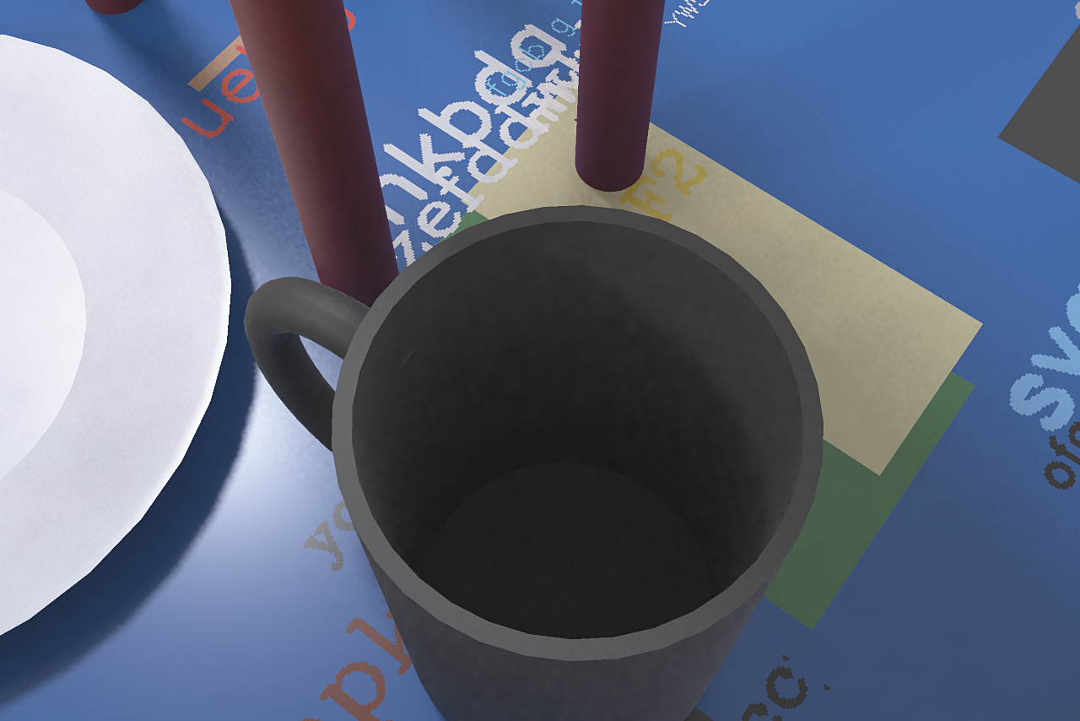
Which sits in front relative to the camera, the spot at pixel 328,169 or the mug at 560,456? -> the spot at pixel 328,169
Guess how far the spot at pixel 100,215 is from the lens. I need it in mm. -> 327mm
which one closer to camera, the spot at pixel 35,109 or the spot at pixel 400,453? -> the spot at pixel 400,453
